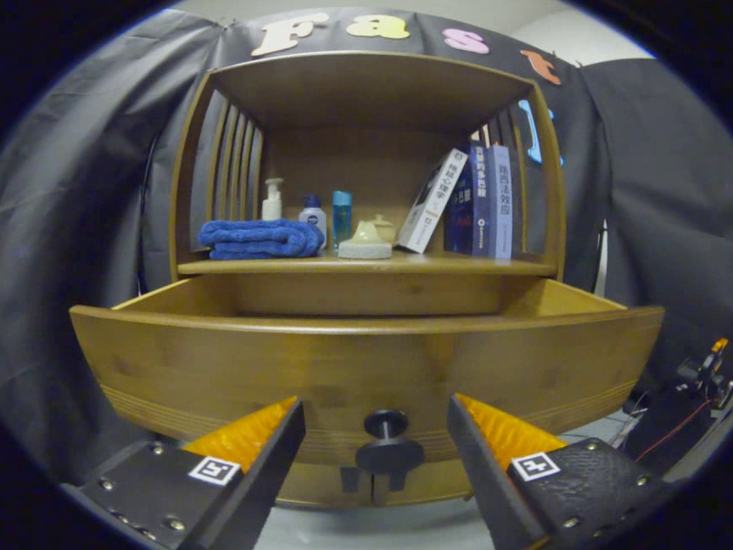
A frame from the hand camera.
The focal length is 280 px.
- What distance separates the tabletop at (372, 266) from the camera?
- I'd estimate 0.328 m.
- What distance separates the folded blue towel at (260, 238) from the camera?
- I'd estimate 0.363 m.
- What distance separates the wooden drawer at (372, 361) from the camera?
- I'd estimate 0.143 m.
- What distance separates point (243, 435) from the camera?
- I'd estimate 0.093 m.
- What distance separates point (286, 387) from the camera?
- I'd estimate 0.146 m.
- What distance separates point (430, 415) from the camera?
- I'd estimate 0.149 m.
